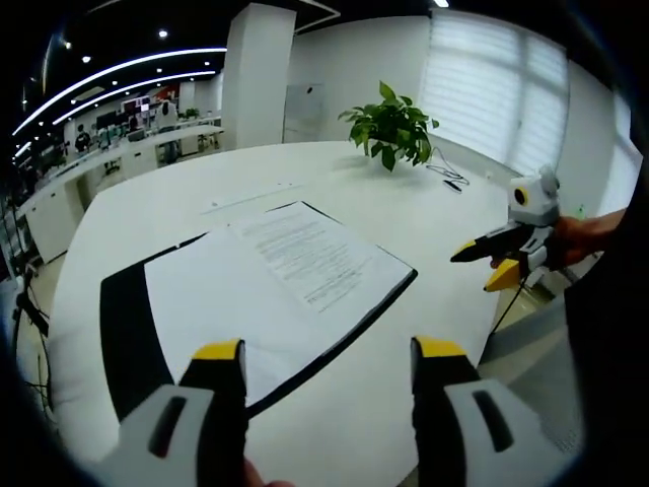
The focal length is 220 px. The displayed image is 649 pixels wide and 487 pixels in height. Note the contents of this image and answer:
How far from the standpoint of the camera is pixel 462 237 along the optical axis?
1.559ft

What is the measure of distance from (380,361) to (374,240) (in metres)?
0.245

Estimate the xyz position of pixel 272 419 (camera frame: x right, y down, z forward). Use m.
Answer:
(-0.053, 0.169, 0.148)

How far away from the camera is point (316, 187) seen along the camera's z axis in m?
0.607

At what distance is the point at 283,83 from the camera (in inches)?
90.83

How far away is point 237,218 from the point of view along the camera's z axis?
0.422 meters

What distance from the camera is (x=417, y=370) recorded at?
0.074 m

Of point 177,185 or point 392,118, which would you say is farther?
point 392,118

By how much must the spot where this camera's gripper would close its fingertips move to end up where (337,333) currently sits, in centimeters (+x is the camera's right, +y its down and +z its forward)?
(0.8, 4.5, 11.7)

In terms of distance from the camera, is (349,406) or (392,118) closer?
(349,406)

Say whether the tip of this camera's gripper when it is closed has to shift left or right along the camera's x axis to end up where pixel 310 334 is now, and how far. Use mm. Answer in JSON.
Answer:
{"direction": "left", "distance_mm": 22}

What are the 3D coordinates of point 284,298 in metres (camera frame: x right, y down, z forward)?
(-0.055, 0.071, 0.266)

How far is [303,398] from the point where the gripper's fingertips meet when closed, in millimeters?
116

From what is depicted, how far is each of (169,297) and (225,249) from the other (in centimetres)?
12.8

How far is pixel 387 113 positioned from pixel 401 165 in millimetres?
329

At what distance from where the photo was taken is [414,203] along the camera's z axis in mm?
605

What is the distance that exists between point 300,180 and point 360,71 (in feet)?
8.682

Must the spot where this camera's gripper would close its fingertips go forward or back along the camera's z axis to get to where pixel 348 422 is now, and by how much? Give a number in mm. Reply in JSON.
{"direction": "forward", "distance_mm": 39}

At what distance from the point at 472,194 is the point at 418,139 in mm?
408

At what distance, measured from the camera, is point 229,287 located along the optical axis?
26.9cm

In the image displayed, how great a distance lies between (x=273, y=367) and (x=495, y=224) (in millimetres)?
800

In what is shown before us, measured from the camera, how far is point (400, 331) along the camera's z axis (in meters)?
0.251

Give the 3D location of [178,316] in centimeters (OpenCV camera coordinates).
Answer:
(-19.3, 9.5, 21.8)

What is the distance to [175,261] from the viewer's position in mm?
294

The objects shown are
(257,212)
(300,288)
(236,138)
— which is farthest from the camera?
(236,138)

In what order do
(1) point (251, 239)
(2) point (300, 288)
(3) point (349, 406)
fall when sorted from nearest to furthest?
(3) point (349, 406)
(2) point (300, 288)
(1) point (251, 239)

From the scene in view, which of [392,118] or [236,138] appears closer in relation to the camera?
[392,118]
